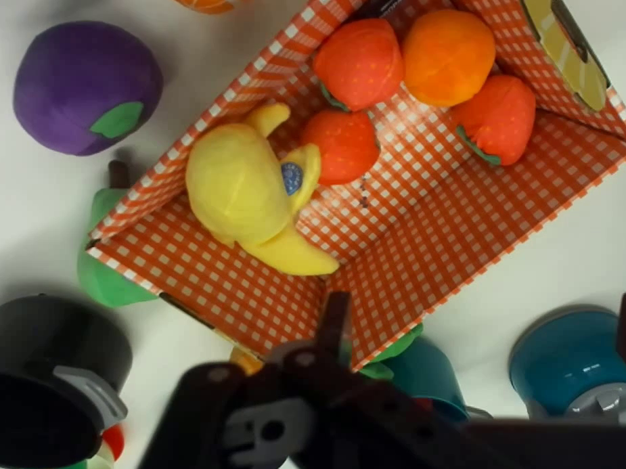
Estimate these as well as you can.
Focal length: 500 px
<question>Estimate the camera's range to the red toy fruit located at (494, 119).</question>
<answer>roughly 12.1 inches</answer>
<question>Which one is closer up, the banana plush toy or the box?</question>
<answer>the banana plush toy</answer>
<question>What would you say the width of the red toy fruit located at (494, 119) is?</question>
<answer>roughly 2.0 inches</answer>
